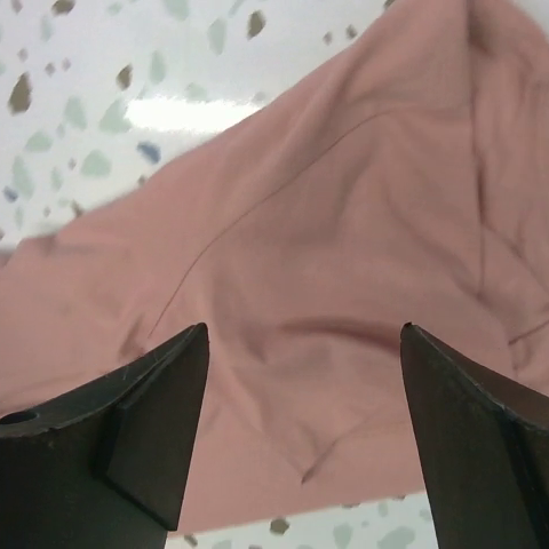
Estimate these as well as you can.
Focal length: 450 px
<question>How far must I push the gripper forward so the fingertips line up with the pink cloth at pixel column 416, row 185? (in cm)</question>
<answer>10.4 centimetres</answer>
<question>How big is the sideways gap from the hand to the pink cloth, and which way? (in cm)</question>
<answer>right by 5.7 centimetres</answer>
